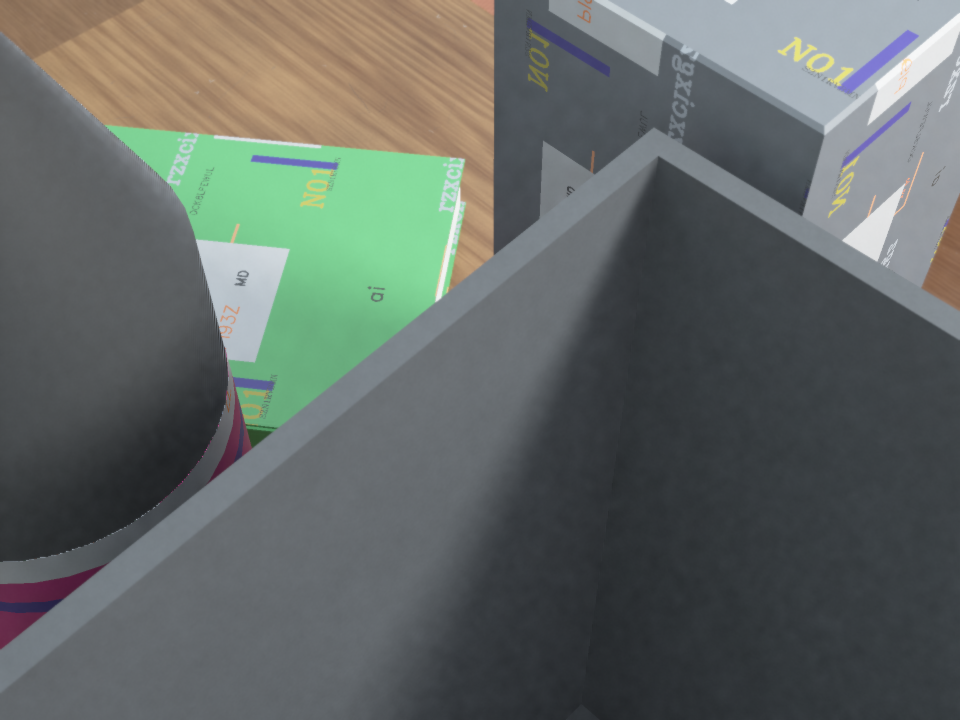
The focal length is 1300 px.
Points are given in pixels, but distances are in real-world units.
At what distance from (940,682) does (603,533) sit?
0.276 feet

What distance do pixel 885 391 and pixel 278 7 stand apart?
43.5 centimetres

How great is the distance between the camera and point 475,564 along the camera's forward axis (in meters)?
0.24

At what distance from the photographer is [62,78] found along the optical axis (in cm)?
54.6

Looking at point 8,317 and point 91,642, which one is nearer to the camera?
point 91,642

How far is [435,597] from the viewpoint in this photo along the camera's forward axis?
23.8 cm

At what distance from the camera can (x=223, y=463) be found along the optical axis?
0.26 meters

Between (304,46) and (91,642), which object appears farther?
(304,46)

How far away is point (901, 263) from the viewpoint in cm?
27.6

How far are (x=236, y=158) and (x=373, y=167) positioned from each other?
51 mm

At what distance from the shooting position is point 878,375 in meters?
0.20

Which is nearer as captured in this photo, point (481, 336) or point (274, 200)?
point (481, 336)

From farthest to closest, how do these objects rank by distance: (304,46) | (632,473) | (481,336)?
(304,46) > (632,473) > (481,336)

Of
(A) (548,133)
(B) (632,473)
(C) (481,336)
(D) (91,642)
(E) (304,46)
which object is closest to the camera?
(D) (91,642)

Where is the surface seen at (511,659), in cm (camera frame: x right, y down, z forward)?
(0.7, 6.9, 29.7)

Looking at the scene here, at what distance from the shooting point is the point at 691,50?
207 millimetres

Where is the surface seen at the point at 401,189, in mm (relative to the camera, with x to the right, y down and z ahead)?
(-29, -62, 472)

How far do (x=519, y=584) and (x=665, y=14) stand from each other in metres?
0.12

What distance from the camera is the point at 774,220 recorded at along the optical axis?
194 millimetres

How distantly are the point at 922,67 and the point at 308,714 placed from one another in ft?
0.49

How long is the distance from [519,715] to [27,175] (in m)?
0.19

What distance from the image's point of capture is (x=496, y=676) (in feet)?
0.97

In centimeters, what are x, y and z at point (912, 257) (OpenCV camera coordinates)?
(9.3, -2.2, 28.0)
